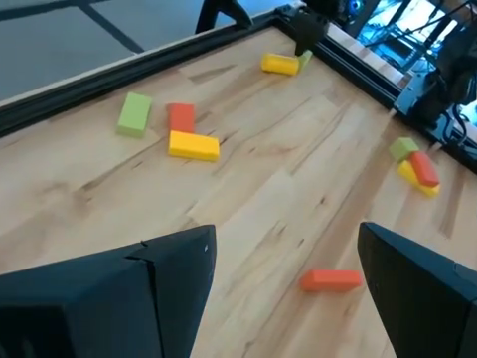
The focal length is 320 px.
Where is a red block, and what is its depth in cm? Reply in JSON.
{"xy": [419, 159], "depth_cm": 53.2}
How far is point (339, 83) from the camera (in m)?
0.640
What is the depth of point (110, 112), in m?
0.395
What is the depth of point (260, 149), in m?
0.452
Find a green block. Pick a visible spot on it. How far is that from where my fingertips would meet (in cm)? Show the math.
Where the fingertips would meet: at (288, 238), depth ≈ 11.0 cm
Green block: at (132, 119), depth ≈ 38.4 cm
Forward = object depth − fingertip depth = 38.4 − 11.0 = 27.4 cm
Right of the fingertips ≈ -16.1 cm
Down from the fingertips ≈ -9.4 cm
Total distance = √(forward² + right² + down²) = √(27.4² + (-16.1)² + (-9.4)²) = 33.1 cm
